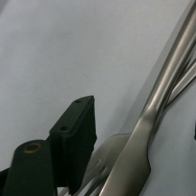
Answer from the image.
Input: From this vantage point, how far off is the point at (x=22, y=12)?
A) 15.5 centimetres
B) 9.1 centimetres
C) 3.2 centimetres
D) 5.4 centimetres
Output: A)
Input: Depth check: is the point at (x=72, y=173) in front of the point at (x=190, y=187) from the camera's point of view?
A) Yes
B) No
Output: A)
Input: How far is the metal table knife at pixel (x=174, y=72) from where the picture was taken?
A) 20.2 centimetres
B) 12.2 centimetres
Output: B)
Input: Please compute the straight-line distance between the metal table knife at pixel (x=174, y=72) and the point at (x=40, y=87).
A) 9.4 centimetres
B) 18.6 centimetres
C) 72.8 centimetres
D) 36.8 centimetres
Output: A)
